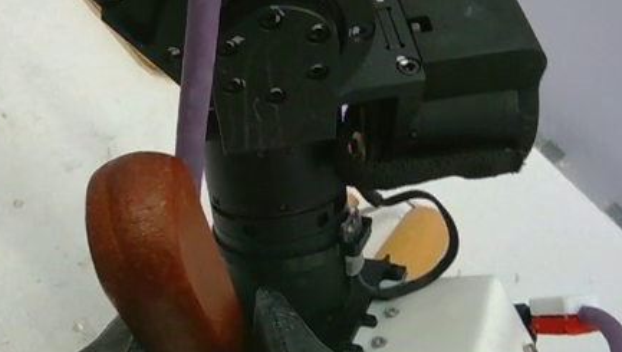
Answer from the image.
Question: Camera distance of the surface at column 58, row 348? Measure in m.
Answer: ~0.34 m.

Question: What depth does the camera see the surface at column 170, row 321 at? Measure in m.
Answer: ~0.10 m.

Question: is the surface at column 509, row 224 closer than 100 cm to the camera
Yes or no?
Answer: Yes.

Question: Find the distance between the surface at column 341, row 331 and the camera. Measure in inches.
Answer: ~10 in.

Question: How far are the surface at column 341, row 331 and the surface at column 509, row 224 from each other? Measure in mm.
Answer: ~346 mm.

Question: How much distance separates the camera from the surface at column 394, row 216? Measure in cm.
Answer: ~52 cm.

